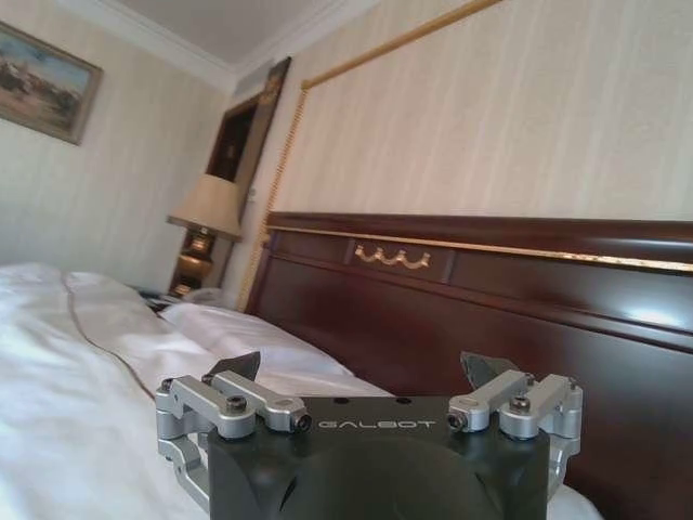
Checking: how far is the dark headboard seen at (487,314) from my camera right now? Use a full sentence. In this image, the depth of the dark headboard seen at (487,314) is roughly 1.03 m.
The point at (24,52) vs the point at (596,453), which is nearer the lens? Use a full sentence. Checking the point at (24,52) against the point at (596,453), the one with less depth is the point at (596,453).
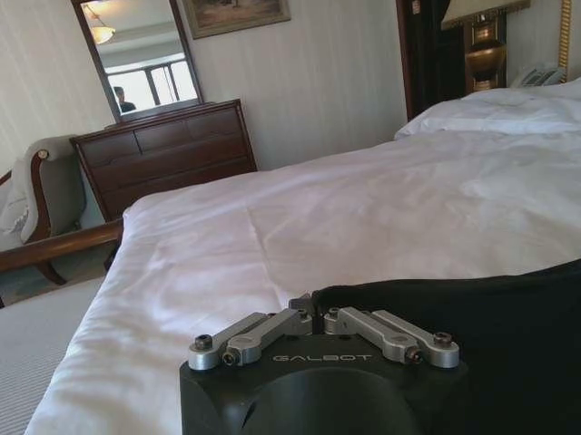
Checking: how far is the point at (82,130) from my camera right now? Use a full sentence. In this image, the depth of the point at (82,130) is roughly 2.72 m.
